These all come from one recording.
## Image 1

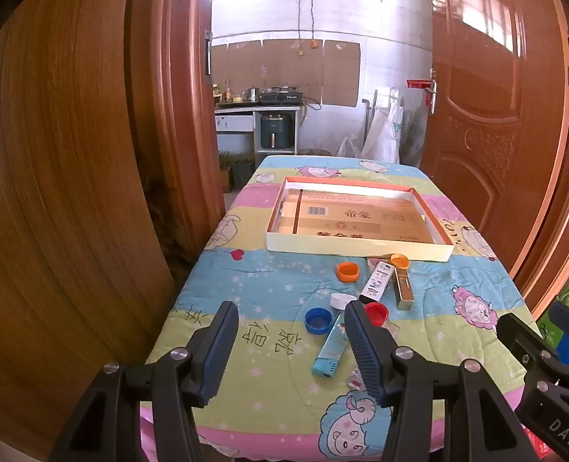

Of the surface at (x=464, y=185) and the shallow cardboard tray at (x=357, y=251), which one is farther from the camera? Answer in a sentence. Comparing the surface at (x=464, y=185) and the shallow cardboard tray at (x=357, y=251), the more distant object is the surface at (x=464, y=185).
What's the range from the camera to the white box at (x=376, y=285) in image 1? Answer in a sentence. From where the picture was taken, the white box at (x=376, y=285) in image 1 is about 287 millimeters away.
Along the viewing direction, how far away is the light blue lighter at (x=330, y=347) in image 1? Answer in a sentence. The z-distance from the camera to the light blue lighter at (x=330, y=347) in image 1 is 219 millimeters.
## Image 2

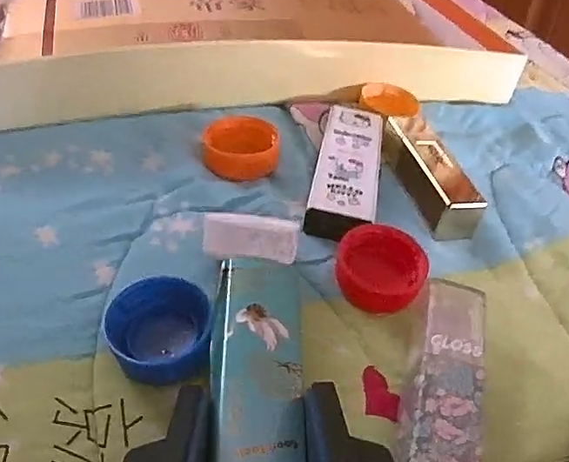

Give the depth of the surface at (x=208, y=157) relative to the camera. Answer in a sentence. Seen from the camera, the surface at (x=208, y=157) lies at a depth of 205 millimeters.
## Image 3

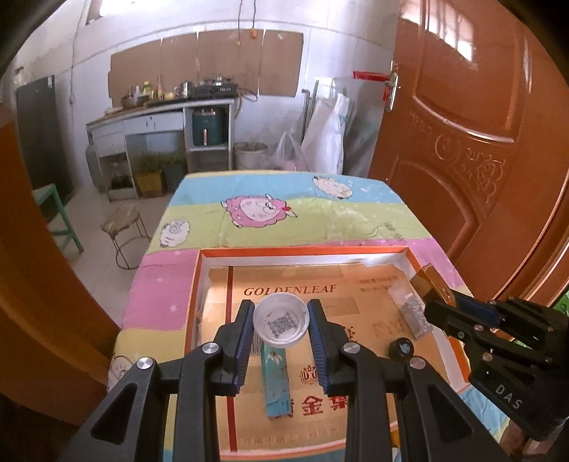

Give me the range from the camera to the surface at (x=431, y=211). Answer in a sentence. The camera sees the surface at (x=431, y=211) at a depth of 656 millimeters.
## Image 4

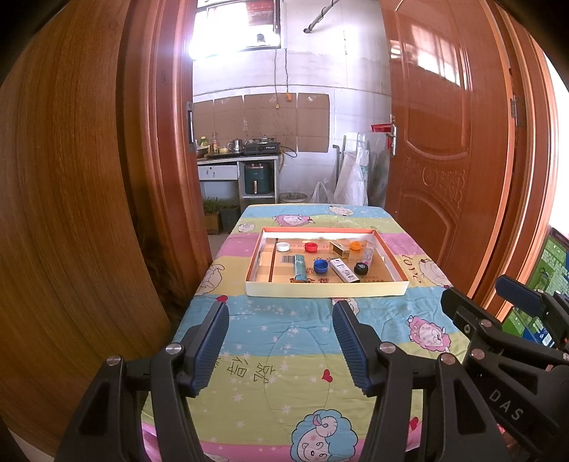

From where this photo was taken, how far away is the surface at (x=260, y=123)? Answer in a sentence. The surface at (x=260, y=123) appears at a camera distance of 2006 millimeters.
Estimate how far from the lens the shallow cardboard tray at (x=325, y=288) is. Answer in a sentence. The shallow cardboard tray at (x=325, y=288) lies at roughly 361 millimeters from the camera.
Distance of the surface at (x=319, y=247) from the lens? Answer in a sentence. From where the picture was taken, the surface at (x=319, y=247) is about 523 millimeters away.
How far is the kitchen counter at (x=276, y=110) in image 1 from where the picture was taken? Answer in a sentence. The estimated depth of the kitchen counter at (x=276, y=110) in image 1 from the camera is 1751 millimeters.
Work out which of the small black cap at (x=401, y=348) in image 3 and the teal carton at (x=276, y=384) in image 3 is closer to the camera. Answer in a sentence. Weighing the small black cap at (x=401, y=348) in image 3 against the teal carton at (x=276, y=384) in image 3 for camera distance, the nearer is the teal carton.
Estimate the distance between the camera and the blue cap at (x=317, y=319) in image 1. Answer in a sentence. The blue cap at (x=317, y=319) in image 1 appears at a camera distance of 255 millimeters.
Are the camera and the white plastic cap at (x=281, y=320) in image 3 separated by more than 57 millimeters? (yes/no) Yes.
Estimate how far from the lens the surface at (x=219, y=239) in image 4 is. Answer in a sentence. The scene depth at the surface at (x=219, y=239) in image 4 is 2006 millimeters.
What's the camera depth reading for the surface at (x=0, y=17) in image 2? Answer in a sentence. In camera coordinates, the surface at (x=0, y=17) in image 2 has a depth of 285 millimeters.
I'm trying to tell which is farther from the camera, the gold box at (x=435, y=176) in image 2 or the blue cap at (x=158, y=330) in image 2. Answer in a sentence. Looking at the gold box at (x=435, y=176) in image 2 and the blue cap at (x=158, y=330) in image 2, the one further back is the gold box.
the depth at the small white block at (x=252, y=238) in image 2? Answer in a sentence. The small white block at (x=252, y=238) in image 2 sits 170 millimeters from the camera.
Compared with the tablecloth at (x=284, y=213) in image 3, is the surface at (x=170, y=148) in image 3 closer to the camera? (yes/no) No.
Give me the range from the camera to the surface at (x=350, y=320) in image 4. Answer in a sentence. Judging by eye, the surface at (x=350, y=320) in image 4 is 95 millimeters from the camera.
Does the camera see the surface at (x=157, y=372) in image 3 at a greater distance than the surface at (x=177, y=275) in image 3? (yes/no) No.
